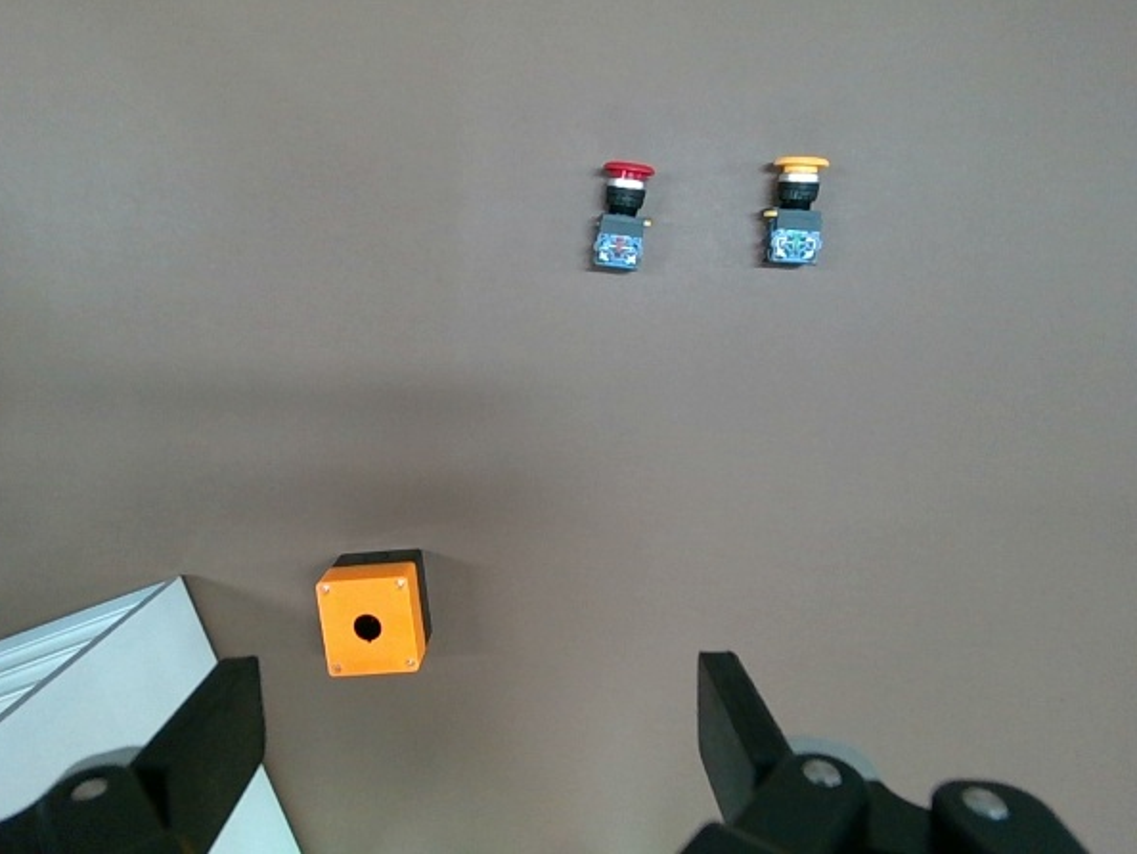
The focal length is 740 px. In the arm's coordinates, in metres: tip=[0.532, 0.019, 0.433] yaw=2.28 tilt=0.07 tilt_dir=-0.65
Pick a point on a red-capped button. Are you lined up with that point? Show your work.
Red-capped button: at (623, 215)
Going straight down, the gripper lands at: (549, 399)
Error right in the picture: about 0.057 m
Error up in the picture: about 0.142 m
Picture right, in the arm's axes = (cos(yaw), sin(yaw)) = (cos(2.28), sin(2.28)) = (-0.651, 0.759)
Picture up, in the arm's axes = (-sin(yaw), cos(yaw)) = (-0.759, -0.651)
Move = error right * picture right + error up * picture up = 0.057 * (-0.651, 0.759) + 0.142 * (-0.759, -0.651) = (-0.145, -0.049) m
Goal = tip + move = (0.532, 0.019) + (-0.145, -0.049) = (0.387, -0.030) m
Length of the move = sqrt((-0.145)^2 + (-0.049)^2) = 0.153 m
Lined up (within 0.02 m)? 0.153 >= 0.02, so no
